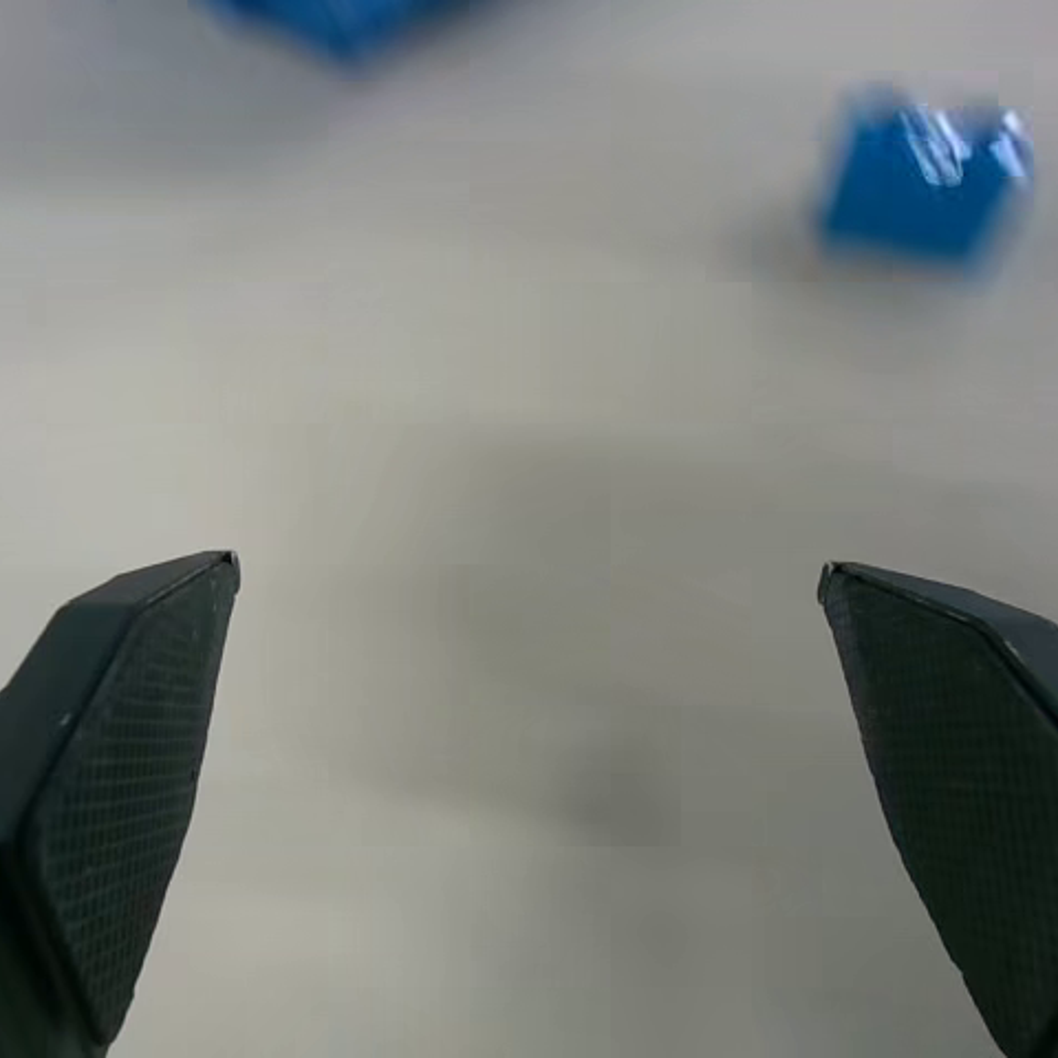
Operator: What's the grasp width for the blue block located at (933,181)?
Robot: around 3 cm
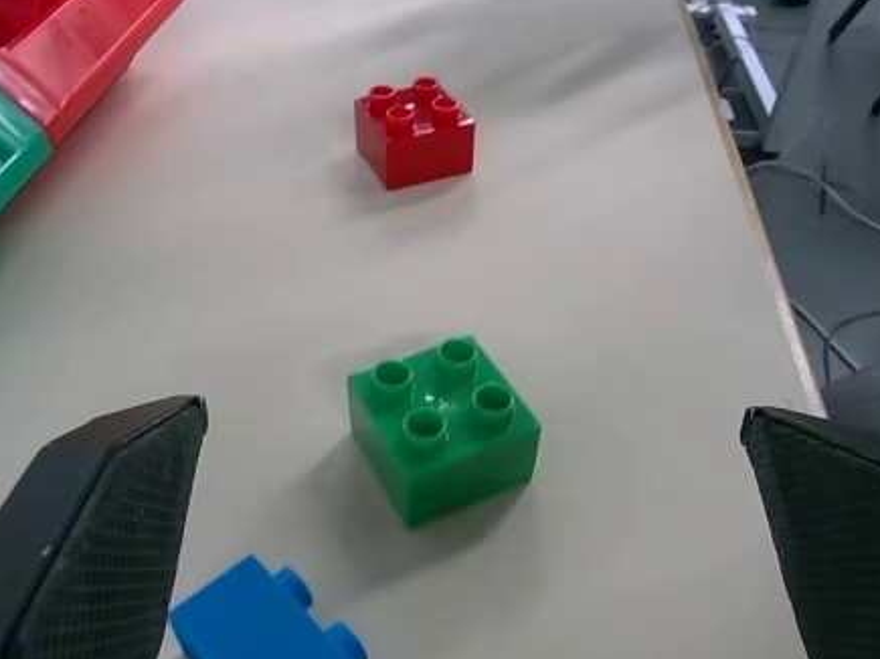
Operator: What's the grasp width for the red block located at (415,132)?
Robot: around 4 cm
